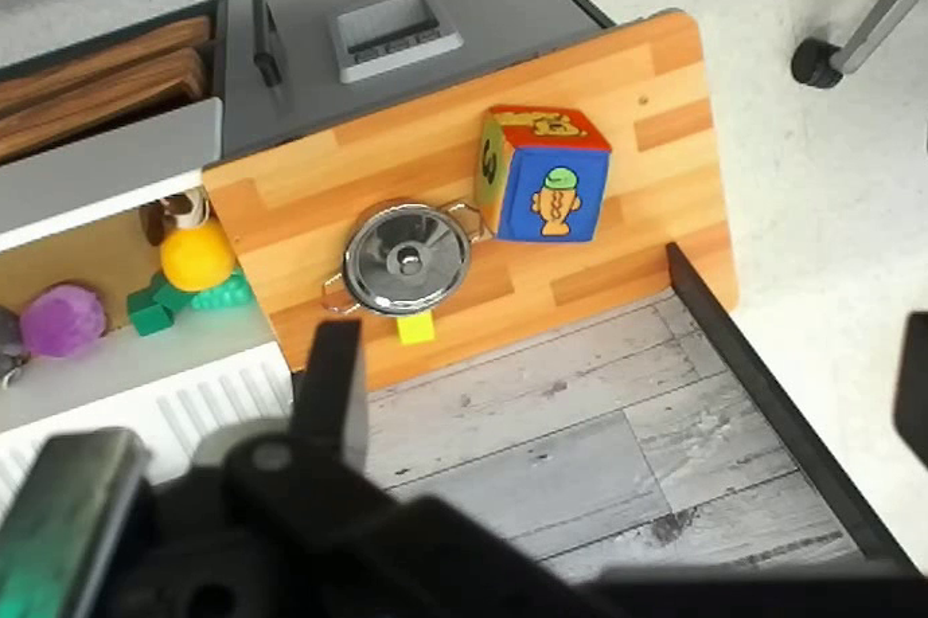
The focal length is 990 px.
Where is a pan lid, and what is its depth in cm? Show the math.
Pixel: (408, 250)
Edge pixels: (343, 259), (468, 259)
Span in the image = 468 - 343 = 125 px
True span ≈ 9.9 cm
Depth = focal length · true span / span in the image = 990 · 9.9 / 125 = 78.4 cm
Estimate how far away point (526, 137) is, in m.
0.693
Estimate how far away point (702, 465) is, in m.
0.690
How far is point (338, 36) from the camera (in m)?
0.923
